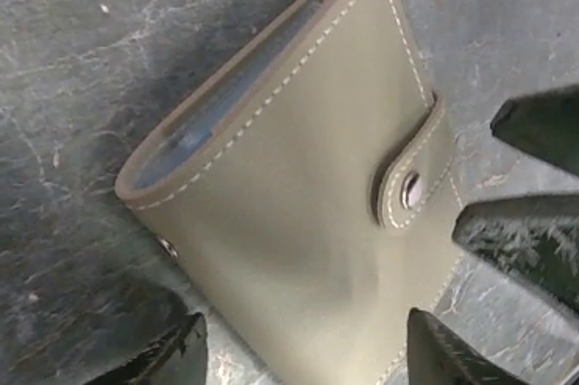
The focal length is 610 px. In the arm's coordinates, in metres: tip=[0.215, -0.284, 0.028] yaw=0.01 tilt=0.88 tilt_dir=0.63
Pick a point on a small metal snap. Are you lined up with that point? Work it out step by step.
Small metal snap: pixel (412, 190)
Spot straight below the gripper: (299, 329)
Error right in the picture ~ 0.036 m
Error up in the picture ~ 0.029 m
Picture right, in the arm's axes = (cos(yaw), sin(yaw)) = (cos(0.01), sin(0.01)) = (1.000, 0.010)
Picture up, in the arm's axes = (-sin(yaw), cos(yaw)) = (-0.010, 1.000)
Move = error right * picture right + error up * picture up = 0.036 * (1.000, 0.010) + 0.029 * (-0.010, 1.000) = (0.036, 0.029) m
Target = tip + move = (0.215, -0.284) + (0.036, 0.029) = (0.251, -0.255) m
Distance to move = sqrt(0.036**2 + 0.029**2) = 0.046 m
Lined up (within 0.02 m)? 0.046 >= 0.02, so no
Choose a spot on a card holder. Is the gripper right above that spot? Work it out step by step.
Card holder: pixel (297, 186)
Spot straight below the gripper: (299, 329)
Error right in the picture ~ -0.003 m
Error up in the picture ~ 0.038 m
Picture right, in the arm's axes = (cos(yaw), sin(yaw)) = (cos(0.01), sin(0.01)) = (1.000, 0.010)
Picture up, in the arm's axes = (-sin(yaw), cos(yaw)) = (-0.010, 1.000)
Move = error right * picture right + error up * picture up = -0.003 * (1.000, 0.010) + 0.038 * (-0.010, 1.000) = (-0.003, 0.038) m
Target = tip + move = (0.215, -0.284) + (-0.003, 0.038) = (0.212, -0.246) m
Distance to move = sqrt((-0.003)**2 + 0.038**2) = 0.038 m
Lined up (within 0.02 m)? 0.038 >= 0.02, so no
